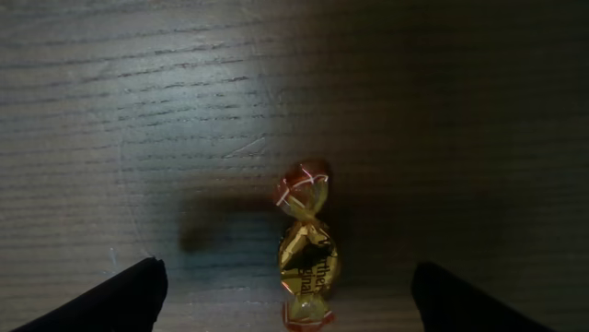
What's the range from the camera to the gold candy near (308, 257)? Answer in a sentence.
The depth of the gold candy near (308, 257) is 94 mm.
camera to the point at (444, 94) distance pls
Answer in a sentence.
From the viewpoint of this photo, the point at (444, 94) is 94 mm away.
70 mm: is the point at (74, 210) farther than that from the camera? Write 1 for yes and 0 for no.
1
